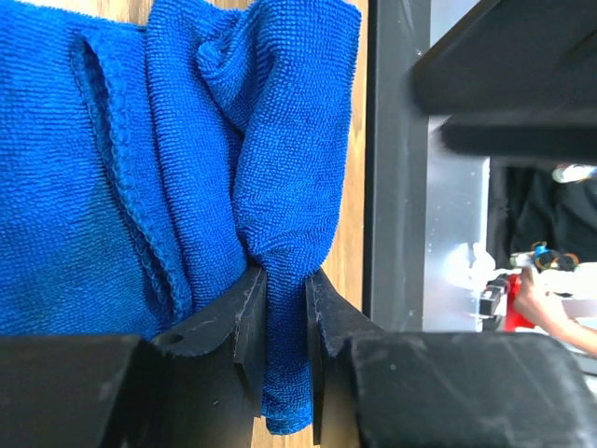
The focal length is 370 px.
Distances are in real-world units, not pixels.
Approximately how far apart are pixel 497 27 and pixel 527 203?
0.964 meters

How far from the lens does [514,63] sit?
79 millimetres

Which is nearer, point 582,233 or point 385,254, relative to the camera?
point 385,254

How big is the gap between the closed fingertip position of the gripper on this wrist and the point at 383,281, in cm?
16.3

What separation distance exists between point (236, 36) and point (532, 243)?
1.000 m

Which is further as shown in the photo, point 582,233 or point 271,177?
point 582,233

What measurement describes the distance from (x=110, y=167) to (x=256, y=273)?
0.056m

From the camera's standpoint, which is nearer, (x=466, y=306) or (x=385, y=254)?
(x=385, y=254)

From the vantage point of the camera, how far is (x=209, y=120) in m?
0.119

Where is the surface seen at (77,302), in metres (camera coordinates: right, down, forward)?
(-0.060, 0.020, 0.097)

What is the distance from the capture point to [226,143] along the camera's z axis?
0.405 feet

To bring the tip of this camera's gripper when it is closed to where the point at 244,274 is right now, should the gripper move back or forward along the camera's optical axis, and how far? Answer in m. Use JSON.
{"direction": "back", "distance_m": 0.024}

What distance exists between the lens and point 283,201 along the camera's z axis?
0.390 feet

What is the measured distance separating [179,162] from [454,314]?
0.509 m

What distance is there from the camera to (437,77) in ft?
0.285

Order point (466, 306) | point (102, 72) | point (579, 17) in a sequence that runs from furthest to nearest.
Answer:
point (466, 306) → point (102, 72) → point (579, 17)

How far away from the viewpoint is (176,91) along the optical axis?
0.112 m

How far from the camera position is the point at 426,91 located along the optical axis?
0.290 ft

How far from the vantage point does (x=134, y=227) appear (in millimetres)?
108

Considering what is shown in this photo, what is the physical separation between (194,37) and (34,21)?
0.136 feet

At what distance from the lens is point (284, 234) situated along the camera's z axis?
0.400 ft

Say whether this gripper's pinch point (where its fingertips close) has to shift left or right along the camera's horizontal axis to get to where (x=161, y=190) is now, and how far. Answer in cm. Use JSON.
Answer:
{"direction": "left", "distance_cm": 3.8}

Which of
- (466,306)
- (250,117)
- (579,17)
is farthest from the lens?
(466,306)

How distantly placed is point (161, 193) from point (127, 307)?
3.6cm

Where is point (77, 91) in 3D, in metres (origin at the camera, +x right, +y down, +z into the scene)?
(-0.059, -0.036, 0.095)

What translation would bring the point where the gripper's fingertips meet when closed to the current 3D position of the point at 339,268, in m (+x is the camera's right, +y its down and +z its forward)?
(0.030, 0.008, 0.080)

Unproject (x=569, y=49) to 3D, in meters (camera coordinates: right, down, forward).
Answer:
(0.055, -0.037, 0.074)
